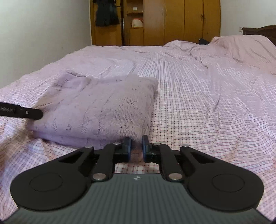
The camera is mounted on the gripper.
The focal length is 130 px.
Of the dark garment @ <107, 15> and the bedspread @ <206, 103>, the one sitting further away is the dark garment.
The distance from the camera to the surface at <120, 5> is 230 centimetres.
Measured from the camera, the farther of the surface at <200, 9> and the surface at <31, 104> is the surface at <200, 9>.
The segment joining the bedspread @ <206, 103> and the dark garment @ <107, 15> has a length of 318 centimetres.
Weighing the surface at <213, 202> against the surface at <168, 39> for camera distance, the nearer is the surface at <213, 202>.
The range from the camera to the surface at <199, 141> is 17 centimetres.
